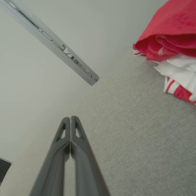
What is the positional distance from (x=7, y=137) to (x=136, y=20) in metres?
1.076

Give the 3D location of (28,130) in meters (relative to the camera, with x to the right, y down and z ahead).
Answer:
(-0.500, 0.232, 0.874)

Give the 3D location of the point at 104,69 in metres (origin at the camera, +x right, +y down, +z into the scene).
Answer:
(0.031, -0.155, 0.769)

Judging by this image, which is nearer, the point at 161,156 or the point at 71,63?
the point at 161,156

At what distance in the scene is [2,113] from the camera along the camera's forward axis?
77.2 cm

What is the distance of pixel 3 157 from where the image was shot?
38.06 inches

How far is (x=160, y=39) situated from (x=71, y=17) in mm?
528

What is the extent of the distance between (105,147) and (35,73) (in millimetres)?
617

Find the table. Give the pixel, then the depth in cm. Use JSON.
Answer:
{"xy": [140, 136], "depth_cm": 21.7}

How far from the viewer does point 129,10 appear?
65.1cm

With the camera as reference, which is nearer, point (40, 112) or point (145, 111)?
point (145, 111)

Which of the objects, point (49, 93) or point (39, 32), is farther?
point (49, 93)

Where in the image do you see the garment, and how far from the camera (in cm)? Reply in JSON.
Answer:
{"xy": [191, 32], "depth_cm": 17.4}

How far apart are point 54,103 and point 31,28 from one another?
1.377ft

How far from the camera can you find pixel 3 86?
691 mm

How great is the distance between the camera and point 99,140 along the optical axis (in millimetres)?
264

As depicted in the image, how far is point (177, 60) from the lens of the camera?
22.1 centimetres

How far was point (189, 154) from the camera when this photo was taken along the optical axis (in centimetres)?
16.9

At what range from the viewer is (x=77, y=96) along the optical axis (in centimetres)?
80.8
